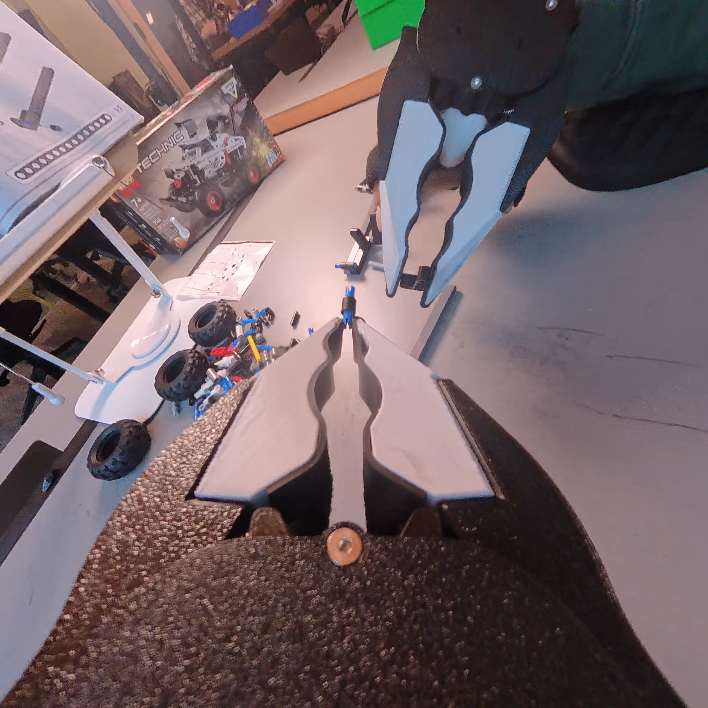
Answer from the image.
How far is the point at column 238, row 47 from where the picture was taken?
240.9 cm
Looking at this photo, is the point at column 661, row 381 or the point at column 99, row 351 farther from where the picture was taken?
The point at column 99, row 351
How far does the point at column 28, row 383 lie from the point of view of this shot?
221.8 cm
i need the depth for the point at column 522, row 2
14.4 cm
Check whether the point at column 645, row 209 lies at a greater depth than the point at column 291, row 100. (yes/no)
No
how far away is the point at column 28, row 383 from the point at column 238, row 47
303.8 cm
